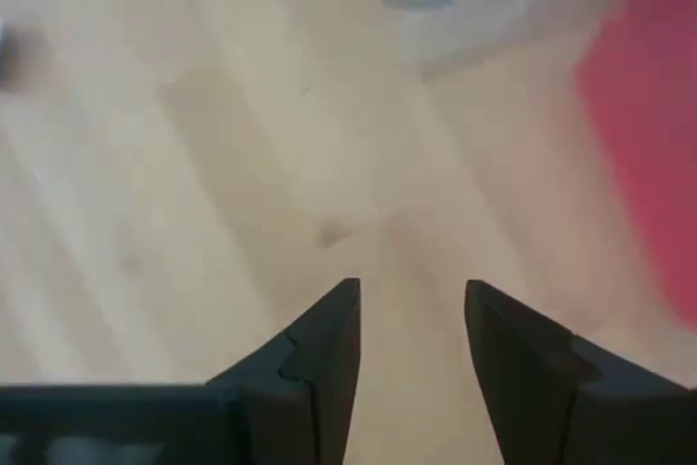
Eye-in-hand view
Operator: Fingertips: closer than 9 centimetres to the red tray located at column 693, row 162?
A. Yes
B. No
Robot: B
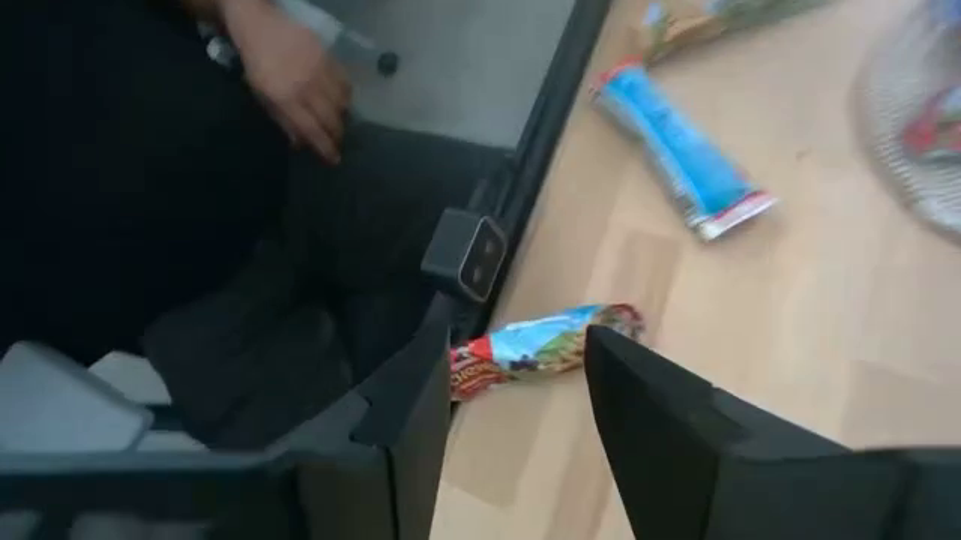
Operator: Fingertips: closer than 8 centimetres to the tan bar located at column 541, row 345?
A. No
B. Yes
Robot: A
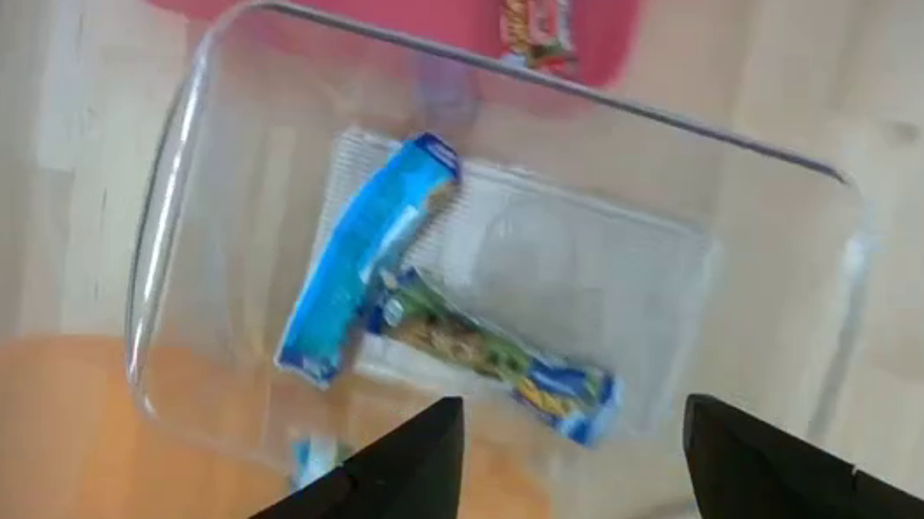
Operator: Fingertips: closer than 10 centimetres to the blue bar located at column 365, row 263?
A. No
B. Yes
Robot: A
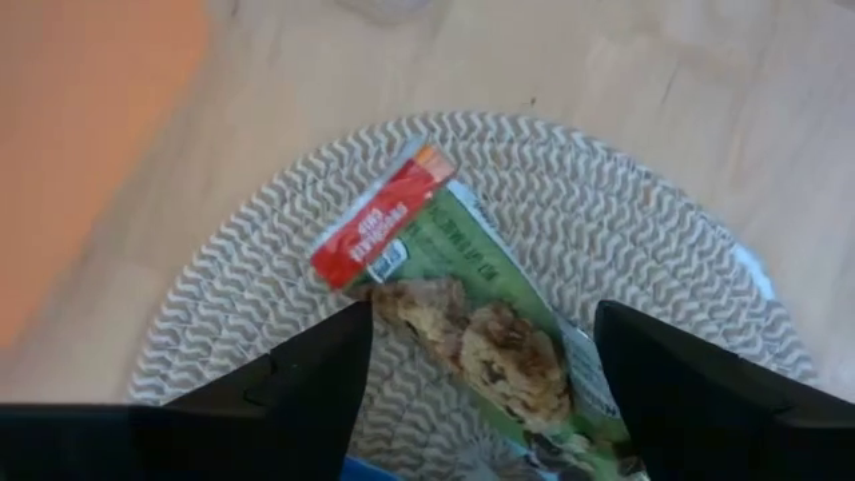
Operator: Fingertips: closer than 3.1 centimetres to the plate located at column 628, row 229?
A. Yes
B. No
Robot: B
